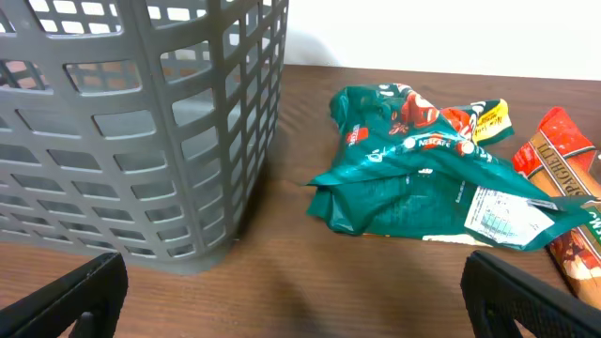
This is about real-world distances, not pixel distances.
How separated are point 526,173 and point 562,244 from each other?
0.089 m

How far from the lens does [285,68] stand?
0.590 meters

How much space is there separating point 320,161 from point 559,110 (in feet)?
0.870

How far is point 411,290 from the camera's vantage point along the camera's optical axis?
25.1cm

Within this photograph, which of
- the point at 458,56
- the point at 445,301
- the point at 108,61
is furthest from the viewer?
the point at 458,56

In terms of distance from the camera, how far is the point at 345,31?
557mm

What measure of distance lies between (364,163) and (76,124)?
19.0 centimetres

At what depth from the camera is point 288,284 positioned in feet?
0.834

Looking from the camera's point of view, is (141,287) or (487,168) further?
(141,287)

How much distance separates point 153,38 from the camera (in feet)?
0.365

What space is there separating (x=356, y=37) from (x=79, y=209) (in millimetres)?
515

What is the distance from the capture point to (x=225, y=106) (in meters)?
0.166

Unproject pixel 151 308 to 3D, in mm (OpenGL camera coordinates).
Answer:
(-114, -110, -235)

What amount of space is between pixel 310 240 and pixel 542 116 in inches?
17.05

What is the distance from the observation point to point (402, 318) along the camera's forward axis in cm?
23.4

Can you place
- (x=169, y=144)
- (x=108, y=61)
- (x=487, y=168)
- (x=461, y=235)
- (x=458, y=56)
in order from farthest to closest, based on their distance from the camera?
(x=458, y=56) → (x=461, y=235) → (x=487, y=168) → (x=169, y=144) → (x=108, y=61)

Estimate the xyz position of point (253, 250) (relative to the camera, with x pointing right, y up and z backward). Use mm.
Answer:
(-41, -75, -278)

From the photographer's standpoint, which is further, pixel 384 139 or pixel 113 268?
pixel 384 139

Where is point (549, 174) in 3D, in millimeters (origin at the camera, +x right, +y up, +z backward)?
(248, -6, -296)

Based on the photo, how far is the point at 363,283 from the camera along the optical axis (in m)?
0.255

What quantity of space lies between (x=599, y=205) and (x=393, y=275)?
18.0 centimetres

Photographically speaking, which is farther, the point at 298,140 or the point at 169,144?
the point at 298,140

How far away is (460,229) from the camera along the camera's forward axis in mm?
273
